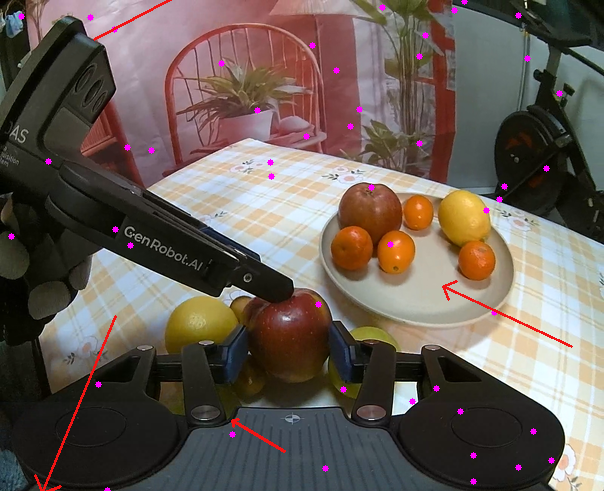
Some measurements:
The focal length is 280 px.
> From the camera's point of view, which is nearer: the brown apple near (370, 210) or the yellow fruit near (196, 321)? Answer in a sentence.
Comparing the brown apple near (370, 210) and the yellow fruit near (196, 321), the smaller distance from the camera belongs to the yellow fruit.
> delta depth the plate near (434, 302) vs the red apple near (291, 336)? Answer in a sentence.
The plate near (434, 302) is more remote from the camera than the red apple near (291, 336) by 87 mm.
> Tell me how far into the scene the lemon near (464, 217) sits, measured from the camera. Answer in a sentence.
Relative to the camera, the lemon near (464, 217) sits at a depth of 234 mm.
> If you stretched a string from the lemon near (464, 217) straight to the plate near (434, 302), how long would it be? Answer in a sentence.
distance from the lemon near (464, 217) to the plate near (434, 302) is roughly 92 mm
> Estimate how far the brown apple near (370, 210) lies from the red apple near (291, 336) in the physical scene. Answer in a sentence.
The red apple near (291, 336) and the brown apple near (370, 210) are 164 mm apart.
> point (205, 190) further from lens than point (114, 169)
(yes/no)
No
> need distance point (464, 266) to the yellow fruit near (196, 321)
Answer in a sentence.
The vector from point (464, 266) to the yellow fruit near (196, 321) has a length of 233 mm.
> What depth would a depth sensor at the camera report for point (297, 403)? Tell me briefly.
Measured from the camera, point (297, 403) is 177 mm away.
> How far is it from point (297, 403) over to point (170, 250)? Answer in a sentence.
Measured in 3D, the distance from point (297, 403) to point (170, 250) is 137 mm.
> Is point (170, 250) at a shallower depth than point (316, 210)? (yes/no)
Yes
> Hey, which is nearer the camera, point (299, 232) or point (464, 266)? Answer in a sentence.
Of point (464, 266) and point (299, 232), the one nearer the lens is point (464, 266).
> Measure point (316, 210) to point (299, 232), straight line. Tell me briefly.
Straight-line distance, point (316, 210) to point (299, 232): 49 mm.
